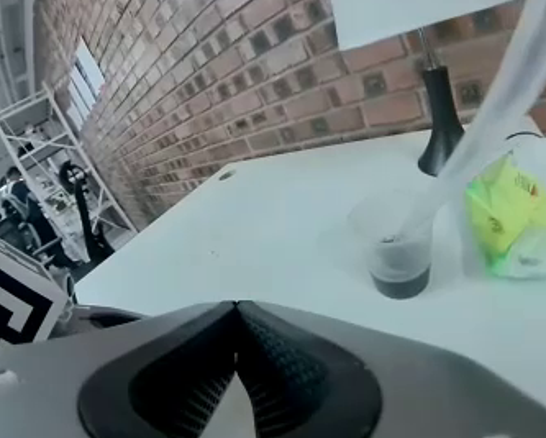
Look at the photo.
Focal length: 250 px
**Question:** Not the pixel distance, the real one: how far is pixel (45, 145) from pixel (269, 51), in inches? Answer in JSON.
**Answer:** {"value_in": 103.5}

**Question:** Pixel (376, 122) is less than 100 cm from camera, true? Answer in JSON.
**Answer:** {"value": true}

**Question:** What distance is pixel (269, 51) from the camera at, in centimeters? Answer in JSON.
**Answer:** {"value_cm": 49.5}

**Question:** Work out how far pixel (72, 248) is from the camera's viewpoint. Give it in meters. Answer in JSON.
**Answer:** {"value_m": 2.041}

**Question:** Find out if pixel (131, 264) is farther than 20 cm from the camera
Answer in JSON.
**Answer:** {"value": true}

